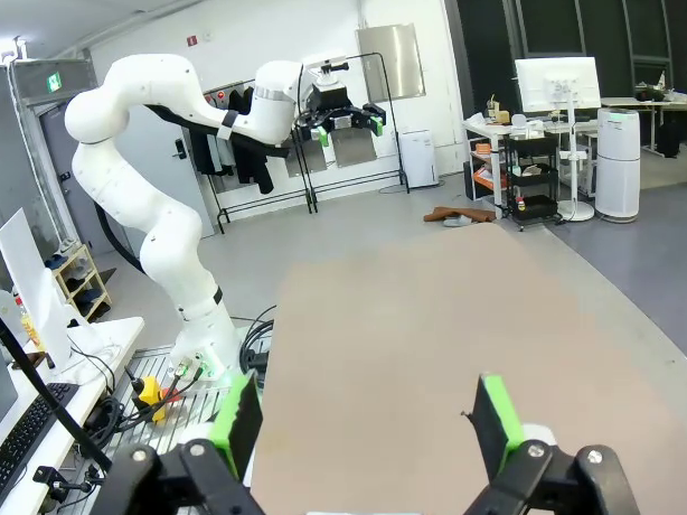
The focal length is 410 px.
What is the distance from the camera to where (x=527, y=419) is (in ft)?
1.537

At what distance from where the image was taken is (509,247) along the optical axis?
906 mm

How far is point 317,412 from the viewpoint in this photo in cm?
57.2

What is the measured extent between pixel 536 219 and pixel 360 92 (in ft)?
7.432

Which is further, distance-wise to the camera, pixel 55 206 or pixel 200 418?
pixel 55 206

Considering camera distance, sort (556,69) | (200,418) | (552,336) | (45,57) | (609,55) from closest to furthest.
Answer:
(552,336) < (200,418) < (556,69) < (45,57) < (609,55)

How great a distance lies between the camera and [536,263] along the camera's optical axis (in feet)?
2.675

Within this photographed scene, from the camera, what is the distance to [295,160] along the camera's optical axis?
4.154 m

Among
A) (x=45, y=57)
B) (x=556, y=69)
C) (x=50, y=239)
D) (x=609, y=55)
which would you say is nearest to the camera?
(x=556, y=69)

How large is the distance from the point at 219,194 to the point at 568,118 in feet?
11.501

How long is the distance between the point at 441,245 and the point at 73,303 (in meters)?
2.969

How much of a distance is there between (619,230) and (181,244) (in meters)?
3.087

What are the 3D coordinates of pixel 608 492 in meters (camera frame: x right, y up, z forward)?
(0.062, -0.055, 0.067)

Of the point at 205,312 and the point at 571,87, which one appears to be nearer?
the point at 205,312

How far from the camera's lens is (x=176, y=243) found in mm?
743

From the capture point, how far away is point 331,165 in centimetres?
425.4

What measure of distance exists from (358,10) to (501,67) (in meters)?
1.660

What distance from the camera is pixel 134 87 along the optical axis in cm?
66.0

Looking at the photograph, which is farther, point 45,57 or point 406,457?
point 45,57

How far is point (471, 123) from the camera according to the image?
3.295 metres

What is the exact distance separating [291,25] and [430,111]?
1.779m

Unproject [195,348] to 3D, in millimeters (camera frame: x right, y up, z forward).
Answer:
(-350, -213, 880)

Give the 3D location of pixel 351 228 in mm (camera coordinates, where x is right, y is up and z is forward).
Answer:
(74, 252, 3519)
